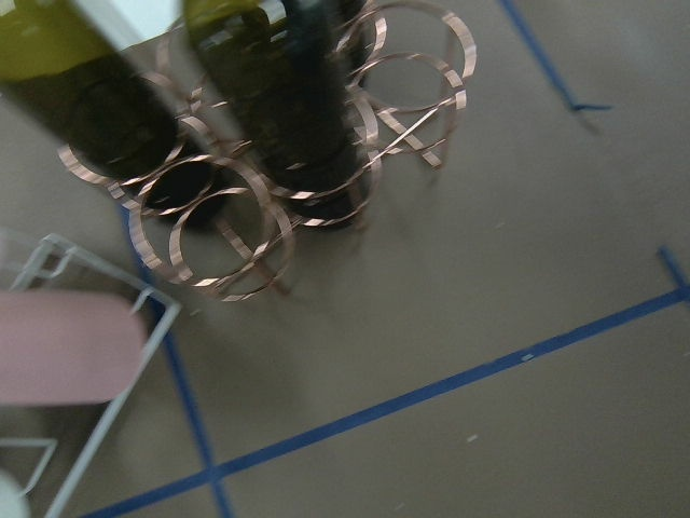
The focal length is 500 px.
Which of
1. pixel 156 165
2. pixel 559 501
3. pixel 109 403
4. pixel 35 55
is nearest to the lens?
pixel 35 55

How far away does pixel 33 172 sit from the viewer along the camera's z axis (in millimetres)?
448

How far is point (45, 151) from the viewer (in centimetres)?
45.0

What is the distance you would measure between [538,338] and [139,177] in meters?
0.33

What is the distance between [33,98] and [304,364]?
262 millimetres

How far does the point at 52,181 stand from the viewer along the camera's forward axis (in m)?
0.45

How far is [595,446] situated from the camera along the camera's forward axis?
0.39 metres

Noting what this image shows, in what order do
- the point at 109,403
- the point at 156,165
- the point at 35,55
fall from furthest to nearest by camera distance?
the point at 109,403, the point at 156,165, the point at 35,55

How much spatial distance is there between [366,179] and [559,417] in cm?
24.3

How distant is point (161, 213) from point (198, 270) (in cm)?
5.8

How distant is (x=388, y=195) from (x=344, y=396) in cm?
17.0

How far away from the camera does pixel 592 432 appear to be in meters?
0.39

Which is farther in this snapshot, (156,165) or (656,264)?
(656,264)

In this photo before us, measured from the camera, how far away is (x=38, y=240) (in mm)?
441

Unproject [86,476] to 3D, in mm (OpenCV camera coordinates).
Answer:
(-216, 179, 416)

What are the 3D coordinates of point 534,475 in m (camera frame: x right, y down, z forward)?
(0.147, 0.167, 0.392)

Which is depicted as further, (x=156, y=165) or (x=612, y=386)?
(x=612, y=386)

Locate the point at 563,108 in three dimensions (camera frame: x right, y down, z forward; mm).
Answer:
(181, -128, 418)

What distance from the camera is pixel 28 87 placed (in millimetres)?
275

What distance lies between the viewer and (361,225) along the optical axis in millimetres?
420

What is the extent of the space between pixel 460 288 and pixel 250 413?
201mm

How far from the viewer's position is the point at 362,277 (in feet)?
1.37
